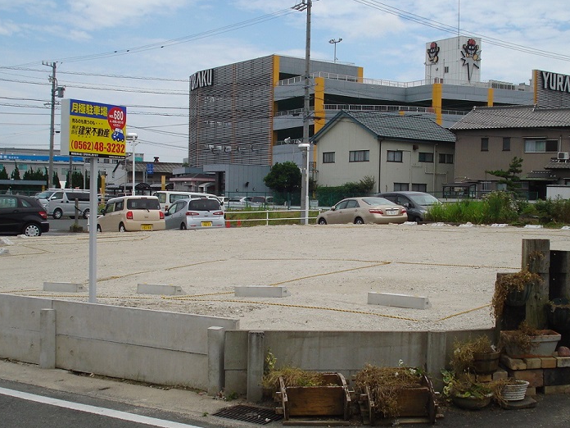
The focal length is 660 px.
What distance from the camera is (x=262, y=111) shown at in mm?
71270

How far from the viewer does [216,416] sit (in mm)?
6325

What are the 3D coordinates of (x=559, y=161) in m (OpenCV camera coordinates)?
(20.13, -3.87, 48.02)

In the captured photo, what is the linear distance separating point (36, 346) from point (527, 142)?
4756 cm

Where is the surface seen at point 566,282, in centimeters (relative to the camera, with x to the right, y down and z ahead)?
(321, 78, 744)

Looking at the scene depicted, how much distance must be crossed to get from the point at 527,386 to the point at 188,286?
7.10m

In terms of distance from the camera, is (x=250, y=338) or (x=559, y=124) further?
(x=559, y=124)

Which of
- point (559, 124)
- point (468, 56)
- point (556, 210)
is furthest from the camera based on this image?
point (468, 56)

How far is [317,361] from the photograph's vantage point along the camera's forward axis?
6797 millimetres

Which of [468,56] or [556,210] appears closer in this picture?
[556,210]

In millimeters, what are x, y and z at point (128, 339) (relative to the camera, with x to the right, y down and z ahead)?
(-1807, 1441, 7606)

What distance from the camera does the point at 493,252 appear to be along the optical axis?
1646 cm

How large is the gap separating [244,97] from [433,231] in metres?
53.3

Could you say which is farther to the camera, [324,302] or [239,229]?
[239,229]

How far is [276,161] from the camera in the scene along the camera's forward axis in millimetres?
70687

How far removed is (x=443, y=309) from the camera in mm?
9528

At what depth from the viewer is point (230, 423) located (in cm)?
614

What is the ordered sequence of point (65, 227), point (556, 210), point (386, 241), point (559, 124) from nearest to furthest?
1. point (386, 241)
2. point (556, 210)
3. point (65, 227)
4. point (559, 124)

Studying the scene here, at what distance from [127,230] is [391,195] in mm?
12623

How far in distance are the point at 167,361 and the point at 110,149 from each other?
3.16 metres

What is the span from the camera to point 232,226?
29.0m

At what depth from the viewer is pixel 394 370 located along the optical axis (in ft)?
21.2

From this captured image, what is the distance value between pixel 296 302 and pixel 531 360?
4.06 m
